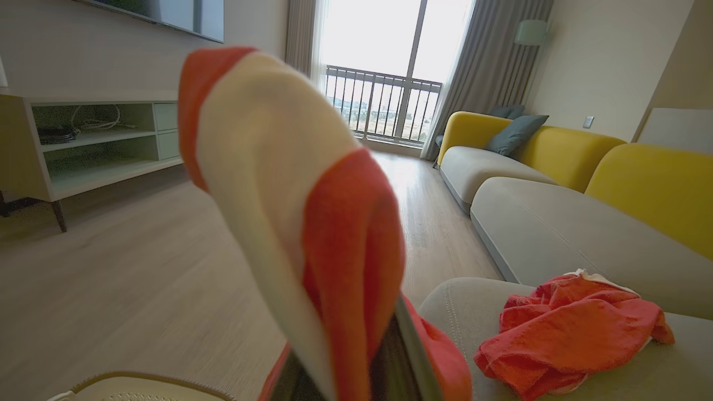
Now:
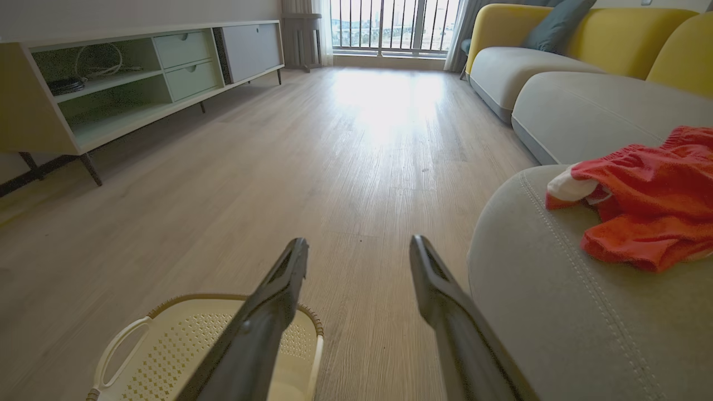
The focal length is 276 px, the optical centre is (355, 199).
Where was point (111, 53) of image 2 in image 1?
[110, 111]
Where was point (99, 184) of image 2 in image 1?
[63, 230]
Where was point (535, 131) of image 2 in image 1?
[487, 228]
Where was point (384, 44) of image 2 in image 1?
[370, 129]
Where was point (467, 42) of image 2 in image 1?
[440, 138]
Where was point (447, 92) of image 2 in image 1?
[419, 178]
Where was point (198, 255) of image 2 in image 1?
[141, 323]
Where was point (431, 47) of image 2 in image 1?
[411, 133]
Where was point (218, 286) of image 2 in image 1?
[153, 360]
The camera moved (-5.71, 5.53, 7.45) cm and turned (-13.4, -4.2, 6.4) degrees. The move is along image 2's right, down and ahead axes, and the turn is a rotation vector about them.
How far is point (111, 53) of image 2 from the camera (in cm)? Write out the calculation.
Same point in image 1: (110, 111)
Lens distortion: too large to triangulate
Estimated depth: about 119.6 cm
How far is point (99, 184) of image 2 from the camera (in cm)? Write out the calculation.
Same point in image 1: (63, 230)
Lens distortion: too large to triangulate
Estimated depth: about 109.3 cm
